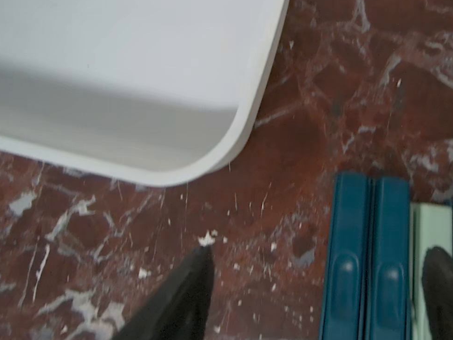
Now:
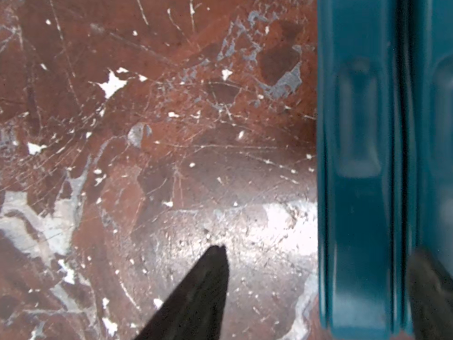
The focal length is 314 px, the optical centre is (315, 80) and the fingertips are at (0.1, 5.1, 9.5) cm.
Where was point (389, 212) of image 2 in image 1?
out of view
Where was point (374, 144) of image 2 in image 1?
[351, 304]
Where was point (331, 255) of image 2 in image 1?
out of view
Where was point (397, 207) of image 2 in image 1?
out of view
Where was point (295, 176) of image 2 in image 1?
[300, 322]
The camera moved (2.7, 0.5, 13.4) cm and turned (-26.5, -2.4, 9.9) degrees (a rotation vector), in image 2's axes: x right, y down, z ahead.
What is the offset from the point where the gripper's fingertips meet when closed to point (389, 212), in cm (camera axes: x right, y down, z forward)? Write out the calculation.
In image 1: out of view, so can't triangulate
Depth by eye ≈ 9.6 cm
Right of the camera ≈ 2.3 cm
Down from the camera ≈ 3.8 cm
Offset = (right, down, depth) − fingertips = (2.3, 3.8, 9.6) − (0.1, 5.1, 9.5) = (2.2, -1.3, 0.1) cm
If I closed now, would that point be between the fingertips? maybe
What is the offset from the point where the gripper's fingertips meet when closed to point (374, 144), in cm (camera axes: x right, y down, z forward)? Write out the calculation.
In image 1: (351, 304)
Lens distortion: small, but non-square pixels can throw off triangulation
Depth by eye ≈ 9.3 cm
Right of the camera = (x − centre x) × depth / focal length = (374 − 315) × 9.3 / 314 = 1.7 cm
Down from the camera = (y − centre y) × depth / focal length = (144 − 80) × 9.3 / 314 = 1.9 cm
Offset = (right, down, depth) − fingertips = (1.7, 1.9, 9.3) − (0.1, 5.1, 9.5) = (1.6, -3.2, -0.2) cm
If I closed now, would that point be between the fingertips? no
